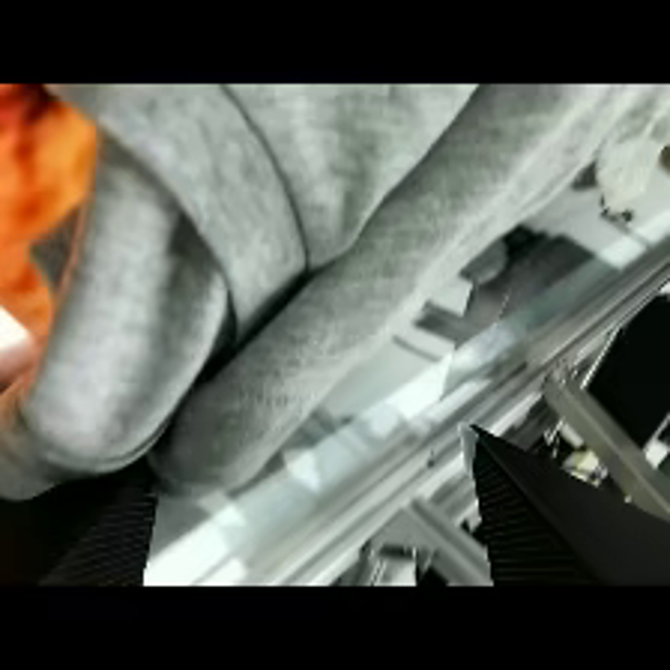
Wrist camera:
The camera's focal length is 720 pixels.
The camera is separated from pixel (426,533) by 0.41 m.
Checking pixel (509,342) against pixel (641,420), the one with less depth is pixel (509,342).
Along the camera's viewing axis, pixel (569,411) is 0.51 m out.
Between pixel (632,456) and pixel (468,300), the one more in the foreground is pixel (468,300).
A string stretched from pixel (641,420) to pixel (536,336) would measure 0.21 m.
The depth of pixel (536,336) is 0.50 m.
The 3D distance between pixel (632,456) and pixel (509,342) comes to 0.12 m.
